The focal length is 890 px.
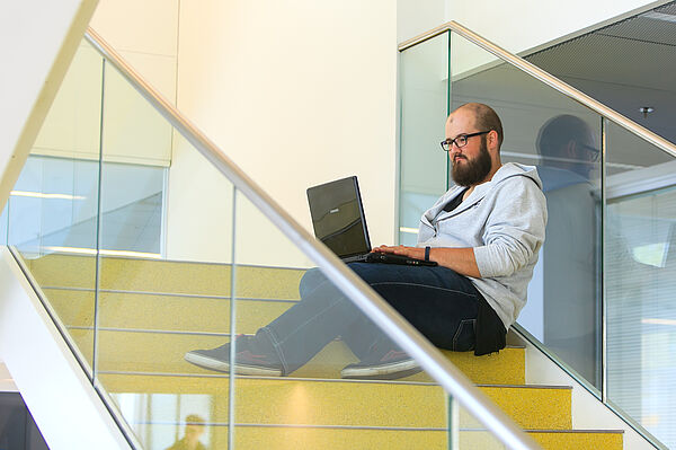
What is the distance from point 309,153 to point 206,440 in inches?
128

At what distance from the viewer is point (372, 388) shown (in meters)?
1.51

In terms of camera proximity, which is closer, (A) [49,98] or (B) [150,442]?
(B) [150,442]

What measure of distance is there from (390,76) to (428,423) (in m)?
3.56

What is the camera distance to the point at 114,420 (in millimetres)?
2410

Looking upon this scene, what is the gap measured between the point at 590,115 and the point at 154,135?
173cm

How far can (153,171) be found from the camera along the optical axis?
2.29 m

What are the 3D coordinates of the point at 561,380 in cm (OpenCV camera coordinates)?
(79, 55, 317)

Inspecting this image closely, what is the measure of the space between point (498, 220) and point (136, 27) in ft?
13.5

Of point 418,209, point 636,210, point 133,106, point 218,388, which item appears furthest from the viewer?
point 418,209

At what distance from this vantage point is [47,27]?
2.36m

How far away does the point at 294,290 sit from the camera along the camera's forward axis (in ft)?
5.60

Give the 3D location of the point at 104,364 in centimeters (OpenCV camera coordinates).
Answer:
(-65, 39, 246)

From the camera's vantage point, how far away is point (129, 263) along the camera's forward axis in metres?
2.34

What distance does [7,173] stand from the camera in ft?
9.07

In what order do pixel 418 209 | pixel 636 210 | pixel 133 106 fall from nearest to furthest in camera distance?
pixel 133 106, pixel 636 210, pixel 418 209

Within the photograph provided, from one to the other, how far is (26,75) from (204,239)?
856mm

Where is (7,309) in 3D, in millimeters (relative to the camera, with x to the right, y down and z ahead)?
(-1125, 287, 3033)

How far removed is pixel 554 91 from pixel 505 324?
1.05m

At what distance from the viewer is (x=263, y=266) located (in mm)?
1788

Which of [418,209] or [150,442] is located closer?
[150,442]

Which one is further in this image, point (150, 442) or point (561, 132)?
point (561, 132)

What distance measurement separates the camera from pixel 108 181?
254 cm
